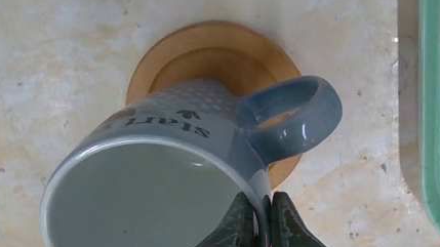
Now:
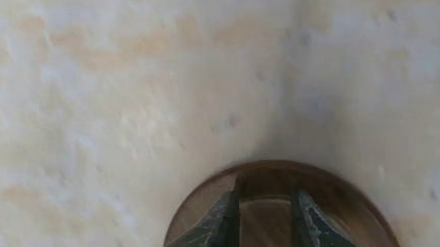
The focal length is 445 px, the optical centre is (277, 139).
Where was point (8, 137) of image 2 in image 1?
out of view
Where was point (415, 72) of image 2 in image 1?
[30, 195]
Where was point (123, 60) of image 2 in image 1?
out of view
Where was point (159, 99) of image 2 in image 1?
out of view
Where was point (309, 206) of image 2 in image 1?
on the gripper
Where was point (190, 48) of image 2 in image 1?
out of view
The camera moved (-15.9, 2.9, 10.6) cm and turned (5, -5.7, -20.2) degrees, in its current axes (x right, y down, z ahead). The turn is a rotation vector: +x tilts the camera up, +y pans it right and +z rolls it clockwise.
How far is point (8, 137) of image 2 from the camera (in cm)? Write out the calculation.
In image 1: out of view, so can't triangulate
Estimated depth ≈ 17.8 cm
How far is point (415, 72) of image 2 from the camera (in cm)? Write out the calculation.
In image 1: (30, 195)
Lens distortion: small
Corrected for the turn = (30, 195) rotated by (-5, 5.7, 20.2) degrees = (73, 152)
Parallax in x = 73 - 415 = -342 px
Pixels from centre = 73 - 277 = -204 px
Depth = (focal length · move right - pixels from centre · move ahead) / parallax = (445 · (-15.9) - (-204) · 10.6) / (-342) = (-7075.5 - (-2162.4)) / (-342) = -4913.1 / (-342) = 14.4 cm
